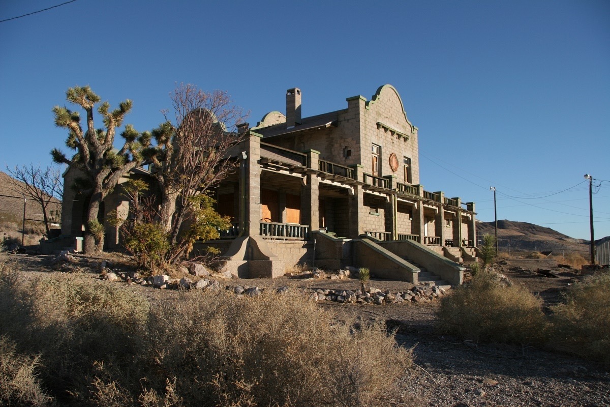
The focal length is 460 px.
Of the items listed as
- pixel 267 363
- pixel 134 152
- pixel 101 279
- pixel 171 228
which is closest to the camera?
pixel 267 363

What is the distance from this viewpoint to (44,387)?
4.47 metres

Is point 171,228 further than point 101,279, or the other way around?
point 171,228

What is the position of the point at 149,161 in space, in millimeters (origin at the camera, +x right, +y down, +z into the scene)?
(-6321, -1722, 18688)

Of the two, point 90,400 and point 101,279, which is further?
point 101,279

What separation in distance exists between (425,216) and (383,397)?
1237 inches

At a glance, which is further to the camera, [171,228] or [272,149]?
[272,149]

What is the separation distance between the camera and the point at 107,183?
59.5 ft

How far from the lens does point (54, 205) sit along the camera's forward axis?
4275cm

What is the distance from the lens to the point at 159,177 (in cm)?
1579

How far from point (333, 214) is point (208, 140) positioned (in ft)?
43.1

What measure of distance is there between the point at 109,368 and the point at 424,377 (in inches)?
141

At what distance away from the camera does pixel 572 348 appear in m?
7.01

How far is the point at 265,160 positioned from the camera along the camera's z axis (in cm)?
1795

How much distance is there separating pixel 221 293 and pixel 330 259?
47.5 ft

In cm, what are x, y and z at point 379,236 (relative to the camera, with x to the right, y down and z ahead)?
(402, 177, 2486)

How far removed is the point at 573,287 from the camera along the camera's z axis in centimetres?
891

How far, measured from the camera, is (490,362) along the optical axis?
6555 millimetres

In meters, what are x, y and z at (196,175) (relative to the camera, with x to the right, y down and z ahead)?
(-3.48, -0.89, 14.76)

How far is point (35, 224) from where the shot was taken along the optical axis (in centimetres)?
3509

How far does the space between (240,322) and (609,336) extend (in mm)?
5486

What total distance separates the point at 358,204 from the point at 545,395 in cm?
1792

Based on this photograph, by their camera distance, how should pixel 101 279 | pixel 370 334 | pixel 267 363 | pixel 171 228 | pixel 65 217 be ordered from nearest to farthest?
pixel 267 363
pixel 370 334
pixel 101 279
pixel 171 228
pixel 65 217
